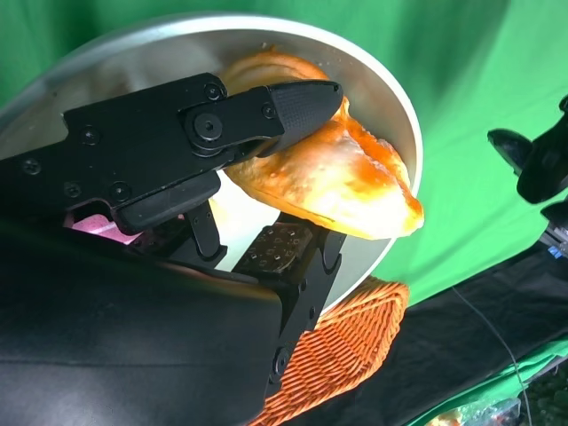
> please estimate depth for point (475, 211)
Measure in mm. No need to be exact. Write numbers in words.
Four hundred fourteen millimetres
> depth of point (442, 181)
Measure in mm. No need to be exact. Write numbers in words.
Three hundred forty-seven millimetres
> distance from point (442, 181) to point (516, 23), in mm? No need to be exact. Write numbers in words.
One hundred forty-four millimetres
